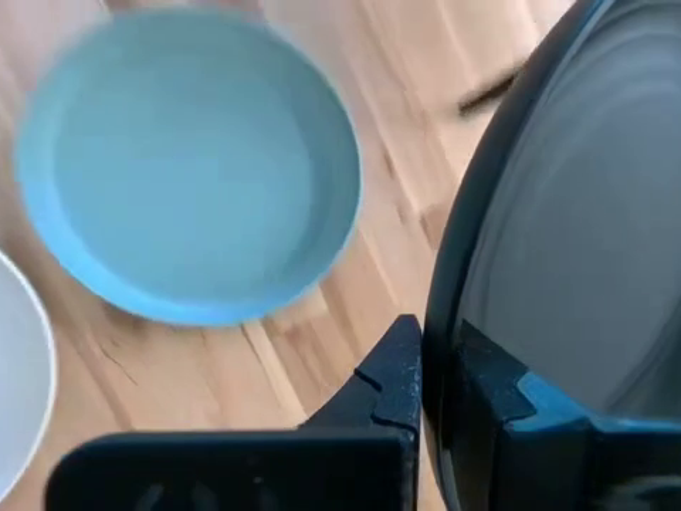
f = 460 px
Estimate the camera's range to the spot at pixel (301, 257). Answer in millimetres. 303 mm
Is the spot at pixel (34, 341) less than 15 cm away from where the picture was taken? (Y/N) N
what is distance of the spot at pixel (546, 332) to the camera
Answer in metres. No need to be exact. 0.14 m
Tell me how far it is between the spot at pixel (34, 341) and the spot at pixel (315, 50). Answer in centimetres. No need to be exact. 24 cm
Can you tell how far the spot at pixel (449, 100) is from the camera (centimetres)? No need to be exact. 35 cm
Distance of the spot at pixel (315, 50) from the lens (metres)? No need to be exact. 0.32 m
